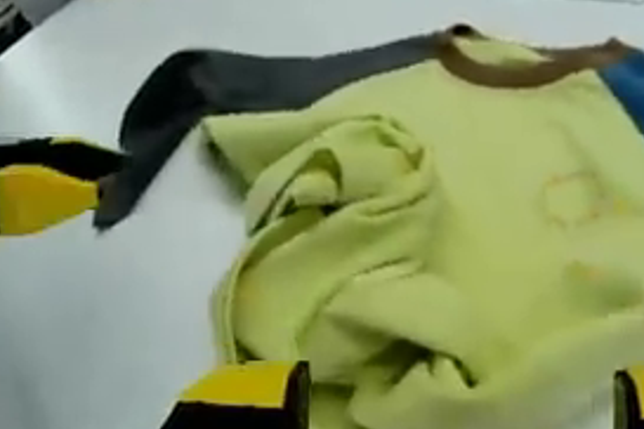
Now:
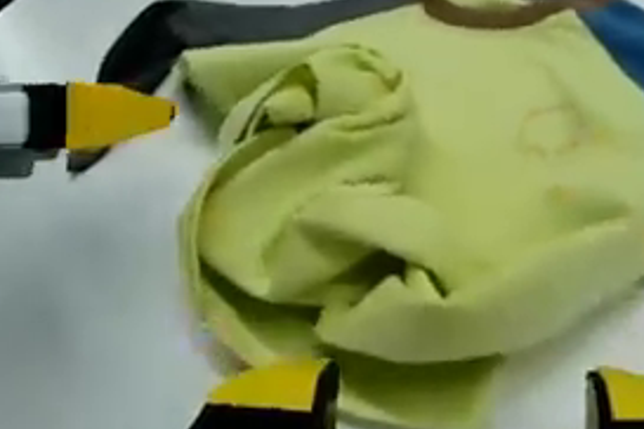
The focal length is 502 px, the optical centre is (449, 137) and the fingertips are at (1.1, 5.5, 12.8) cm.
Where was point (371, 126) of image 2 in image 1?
[395, 208]
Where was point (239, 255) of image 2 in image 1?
[273, 338]
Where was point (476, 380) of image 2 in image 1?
out of view
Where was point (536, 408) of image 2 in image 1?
out of view
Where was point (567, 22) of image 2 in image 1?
[587, 81]
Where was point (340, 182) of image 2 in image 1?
[367, 269]
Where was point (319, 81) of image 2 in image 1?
[342, 165]
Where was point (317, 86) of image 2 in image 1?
[340, 170]
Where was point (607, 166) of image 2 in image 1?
[626, 237]
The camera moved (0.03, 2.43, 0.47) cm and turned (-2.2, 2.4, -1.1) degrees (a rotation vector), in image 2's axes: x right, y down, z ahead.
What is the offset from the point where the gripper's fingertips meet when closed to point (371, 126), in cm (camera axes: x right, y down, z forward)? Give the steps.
Same point in image 1: (395, 208)
Lens distortion: small
Corrected for the turn = (395, 208) rotated by (2.2, -2.4, 1.1) degrees = (373, 188)
Disparity in y = 188 - 126 = 62 px
Pixels from centre = 188 - 137 = 51 px
Depth = (focal length * move down - pixels from centre * move ahead) / disparity = (502 * 2.43 - 51 * 0.47) / 62 = (1219.86 - 23.97) / 62 = 1195.89 / 62 = 19.3 cm
Right of the camera = (x - centre x) * depth / focal length = (371 - 449) * 19.3 / 502 = -3.0 cm
Down from the camera = (y - centre y) * depth / focal length = (126 - 137) * 19.3 / 502 = -0.4 cm
From the fingertips = (right, down, depth) - fingertips = (-3.0, -0.4, 19.3) - (1.1, 5.5, 12.8) = (-4.1, -5.9, 6.5) cm
Is that point where the fingertips would close? no
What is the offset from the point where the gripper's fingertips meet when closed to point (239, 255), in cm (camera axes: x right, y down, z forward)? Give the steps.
Same point in image 1: (273, 338)
Lens distortion: too large to triangulate
Depth ~ 15.8 cm
Right of the camera ~ -7.2 cm
Down from the camera ~ 4.1 cm
From the fingertips = (right, down, depth) - fingertips = (-7.2, 4.1, 15.8) - (1.1, 5.5, 12.8) = (-8.3, -1.4, 3.0) cm
Is that point where the fingertips would close? no
